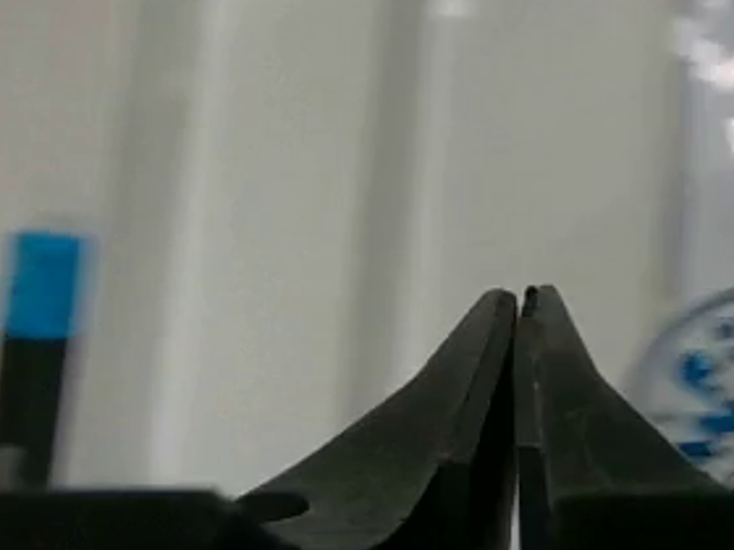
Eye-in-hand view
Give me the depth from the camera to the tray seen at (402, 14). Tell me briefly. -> 30.2cm.
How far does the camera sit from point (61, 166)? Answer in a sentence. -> That's 36.2cm.
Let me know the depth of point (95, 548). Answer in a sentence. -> Point (95, 548) sits about 3.6cm away.
